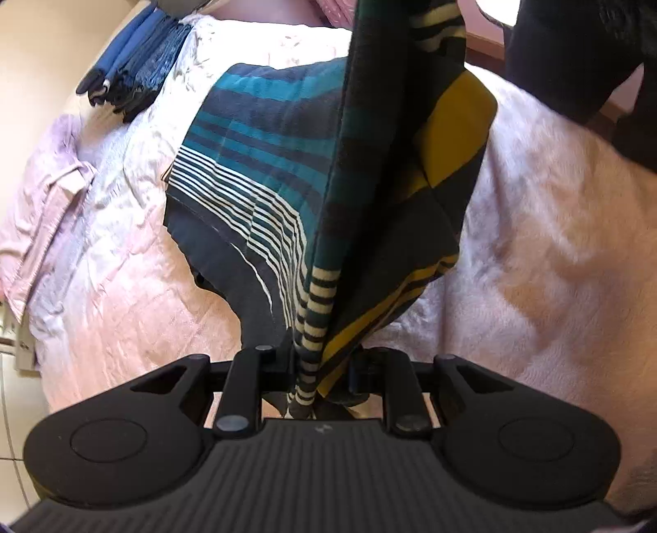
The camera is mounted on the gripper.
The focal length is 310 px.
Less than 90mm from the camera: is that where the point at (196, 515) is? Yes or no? yes
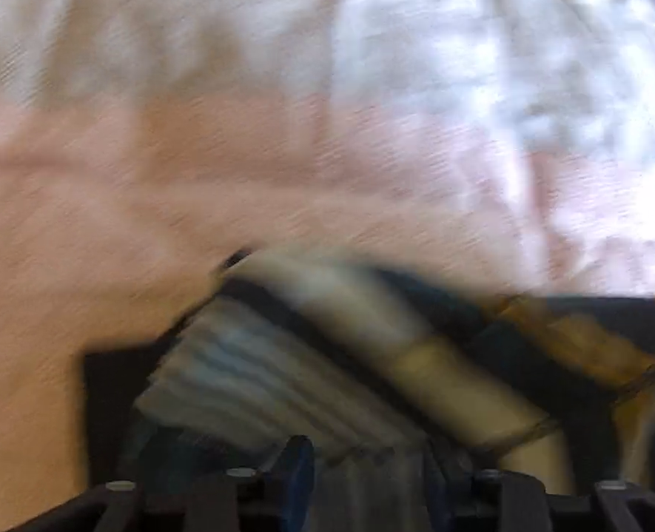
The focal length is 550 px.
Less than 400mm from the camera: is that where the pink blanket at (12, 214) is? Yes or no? yes
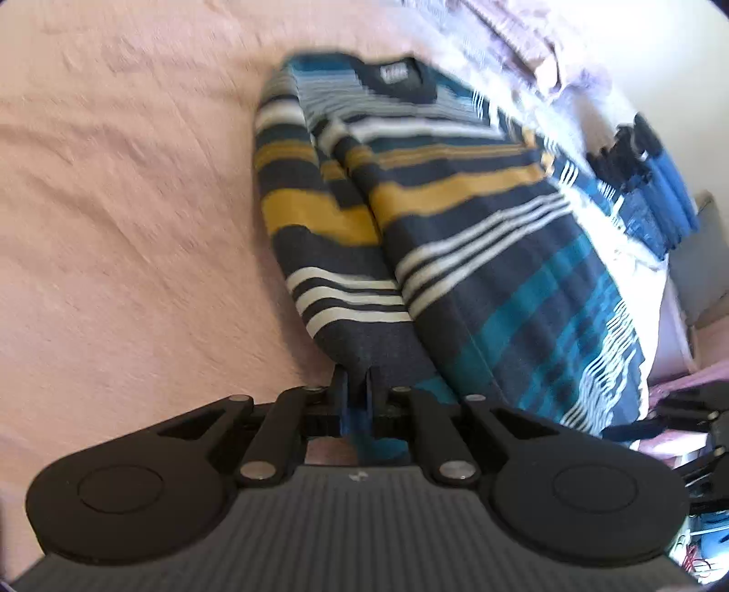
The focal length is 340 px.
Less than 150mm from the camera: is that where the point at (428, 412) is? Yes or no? yes
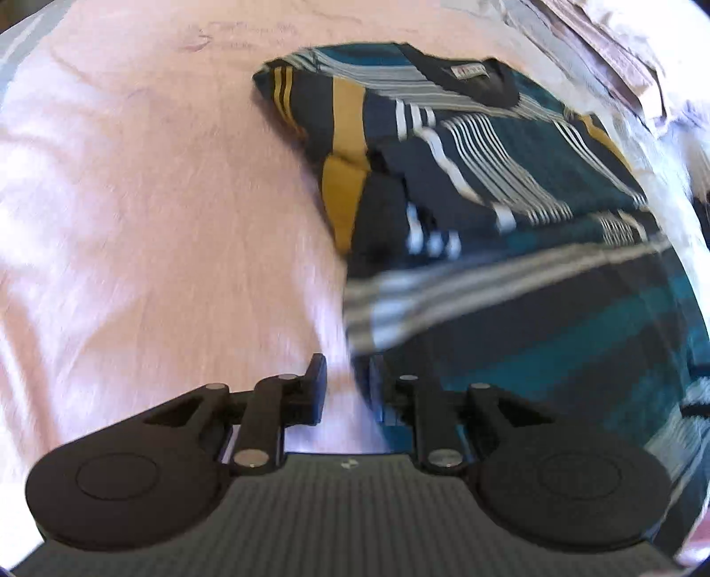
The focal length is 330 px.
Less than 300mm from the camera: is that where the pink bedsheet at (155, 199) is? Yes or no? yes
